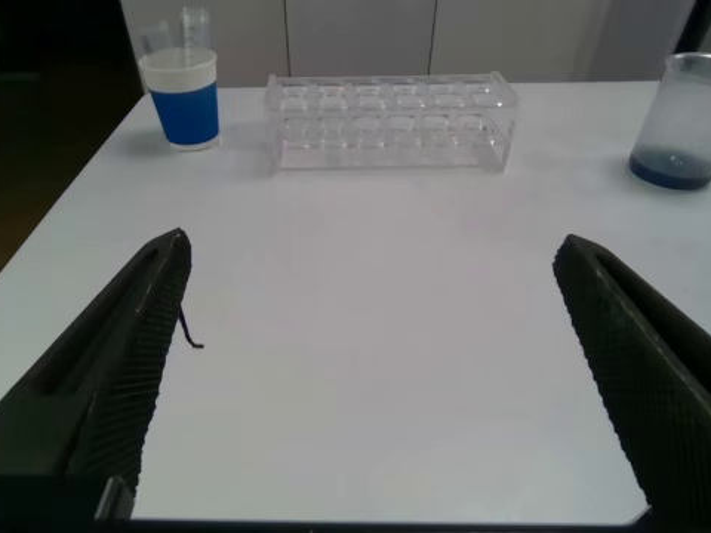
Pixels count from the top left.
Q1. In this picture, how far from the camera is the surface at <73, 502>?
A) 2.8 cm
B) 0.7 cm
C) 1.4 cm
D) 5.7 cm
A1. D

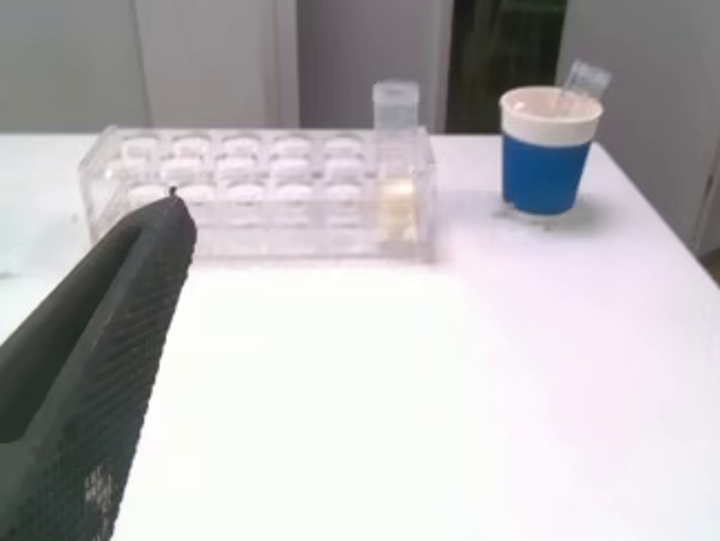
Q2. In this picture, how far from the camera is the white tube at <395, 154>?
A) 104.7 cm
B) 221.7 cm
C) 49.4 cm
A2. C

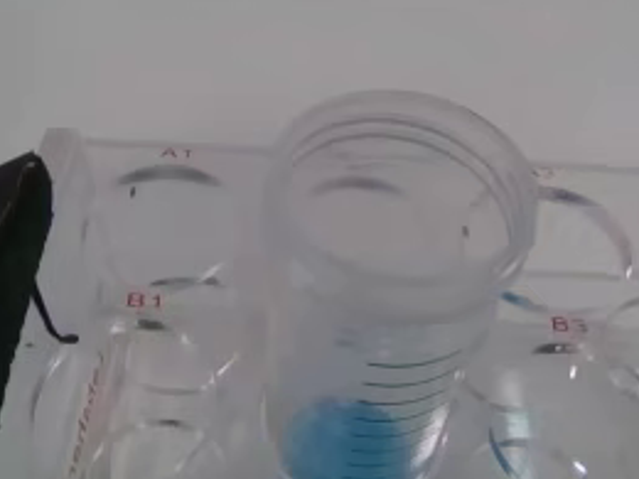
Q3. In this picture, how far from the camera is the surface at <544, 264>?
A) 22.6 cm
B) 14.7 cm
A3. A

